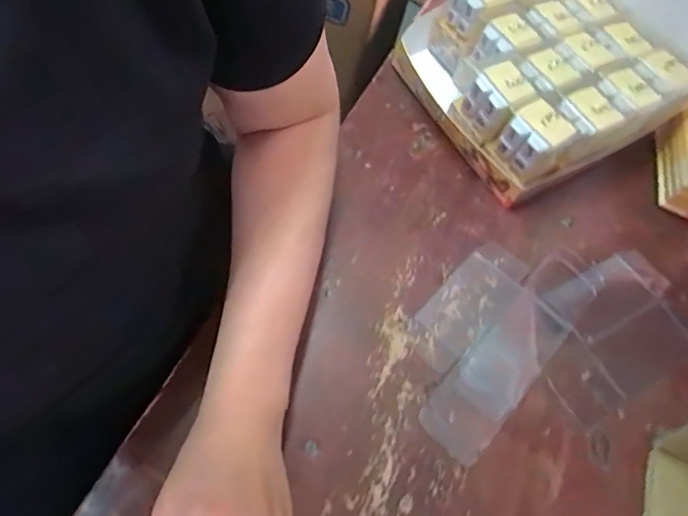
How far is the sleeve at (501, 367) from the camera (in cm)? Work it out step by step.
Opposite edges: (544, 308), (439, 445)
Physical size ≈ 13.3 cm
Apparent size = √((544 − 439)² + (445 − 308)²) = 173 px
Focal length ≈ 500 px
Distance = focal length × physical size / apparent size = 500 × 13.3 / 173 = 38.4 cm
